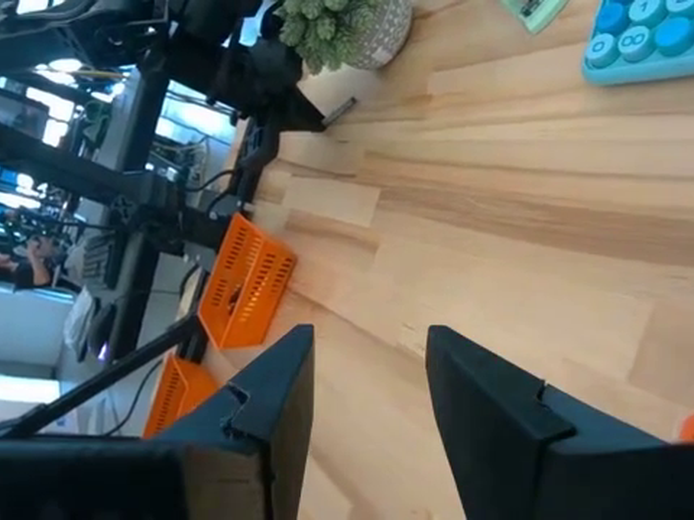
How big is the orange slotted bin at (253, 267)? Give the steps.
Real span: about 14.5 cm
Edges: (220, 347), (266, 234)
Apparent span = sqrt((266 - 220)^2 + (347 - 234)^2) = 122 px
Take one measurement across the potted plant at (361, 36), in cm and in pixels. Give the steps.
Real span: about 13.0 cm
Edges: (281, 36), (407, 36)
Apparent span = 407 - 281 = 126 px
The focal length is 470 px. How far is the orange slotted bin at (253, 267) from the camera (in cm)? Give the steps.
Distance from the camera = focal length * real span / apparent span = 470 * 14.5 / 122 = 55.9 cm
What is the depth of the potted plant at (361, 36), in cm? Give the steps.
Distance from the camera = focal length * real span / apparent span = 470 * 13.0 / 126 = 48.5 cm
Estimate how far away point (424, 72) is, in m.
0.461
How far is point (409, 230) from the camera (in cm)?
42.2
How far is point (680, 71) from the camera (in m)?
0.255
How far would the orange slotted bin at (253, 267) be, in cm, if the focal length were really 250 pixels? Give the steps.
Distance from the camera = focal length * real span / apparent span = 250 * 14.5 / 122 = 29.7 cm
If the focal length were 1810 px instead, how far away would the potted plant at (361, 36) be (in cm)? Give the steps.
Distance from the camera = focal length * real span / apparent span = 1810 * 13.0 / 126 = 186.7 cm
